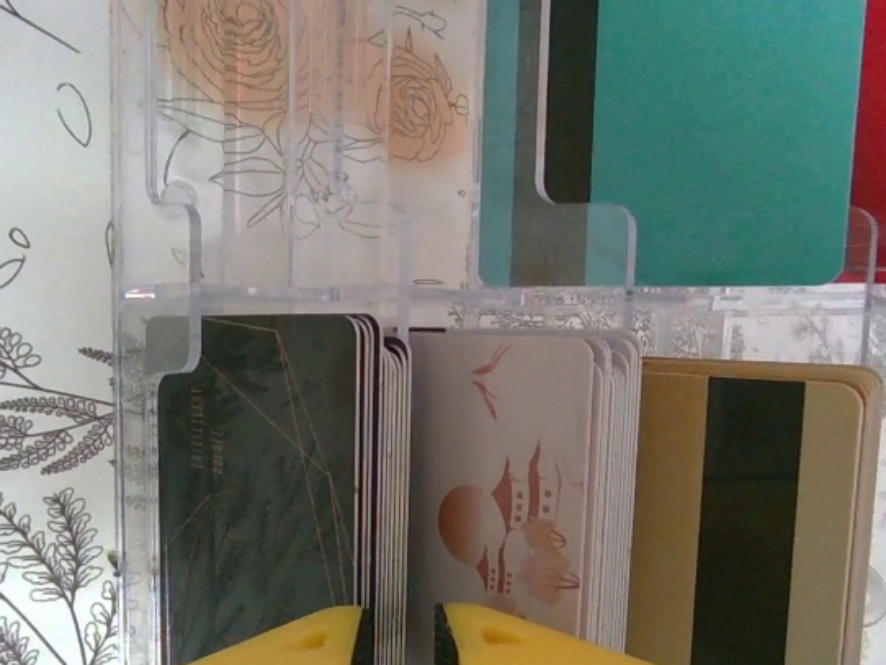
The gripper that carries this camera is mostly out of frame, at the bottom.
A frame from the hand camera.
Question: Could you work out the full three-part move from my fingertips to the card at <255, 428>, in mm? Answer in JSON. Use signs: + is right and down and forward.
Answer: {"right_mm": -22, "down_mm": -26, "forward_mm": 15}

